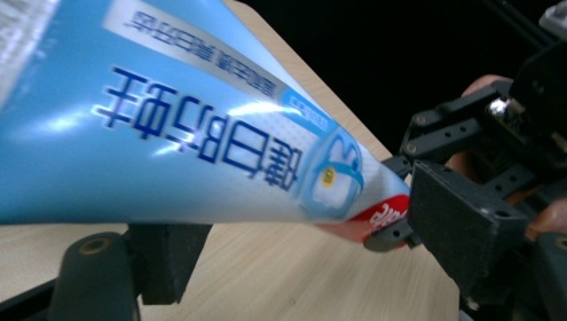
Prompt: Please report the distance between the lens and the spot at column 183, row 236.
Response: 74 mm

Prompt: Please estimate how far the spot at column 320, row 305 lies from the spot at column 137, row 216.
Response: 192 mm

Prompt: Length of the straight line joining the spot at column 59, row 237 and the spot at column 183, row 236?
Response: 116 mm

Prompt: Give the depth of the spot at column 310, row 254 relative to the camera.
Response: 247 mm

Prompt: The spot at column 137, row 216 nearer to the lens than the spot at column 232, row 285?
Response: yes

